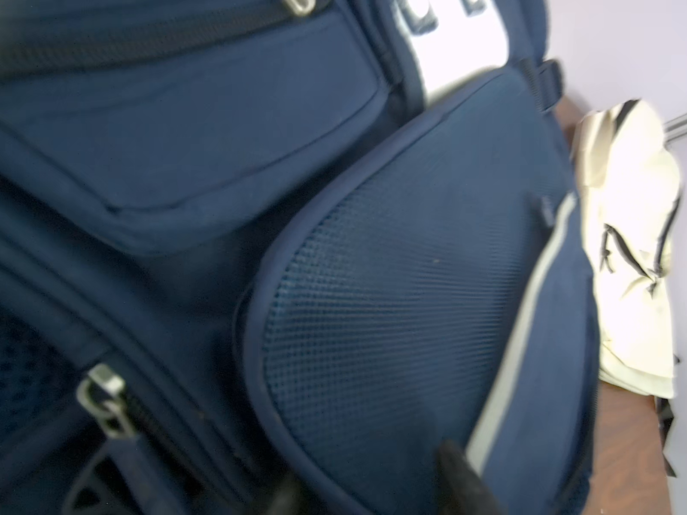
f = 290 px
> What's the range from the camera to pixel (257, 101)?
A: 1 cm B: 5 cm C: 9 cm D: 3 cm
C: 9 cm
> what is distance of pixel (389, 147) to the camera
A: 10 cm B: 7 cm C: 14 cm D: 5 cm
A: 10 cm
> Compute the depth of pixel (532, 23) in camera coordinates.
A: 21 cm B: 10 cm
A: 21 cm
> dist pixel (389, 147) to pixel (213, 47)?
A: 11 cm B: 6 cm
B: 6 cm
